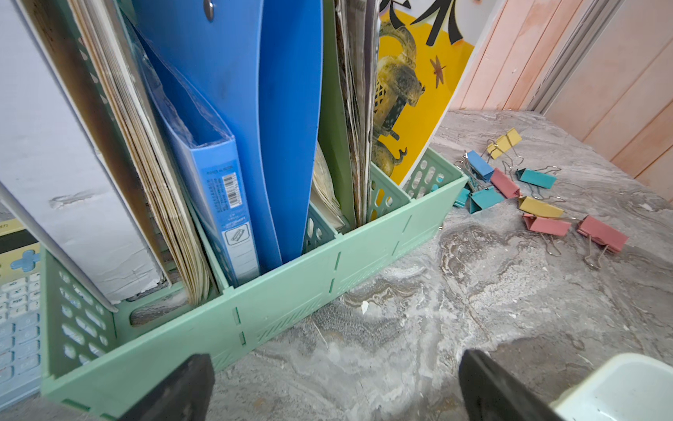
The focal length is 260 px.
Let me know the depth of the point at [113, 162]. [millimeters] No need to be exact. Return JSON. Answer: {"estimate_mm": 153}
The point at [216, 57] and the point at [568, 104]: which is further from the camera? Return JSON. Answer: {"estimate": "point at [568, 104]"}
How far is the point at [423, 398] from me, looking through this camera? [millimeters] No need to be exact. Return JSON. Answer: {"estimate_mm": 207}
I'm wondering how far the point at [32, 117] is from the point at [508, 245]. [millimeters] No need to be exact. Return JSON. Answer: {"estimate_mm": 423}
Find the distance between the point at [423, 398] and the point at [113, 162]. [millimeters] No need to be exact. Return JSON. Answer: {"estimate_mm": 264}
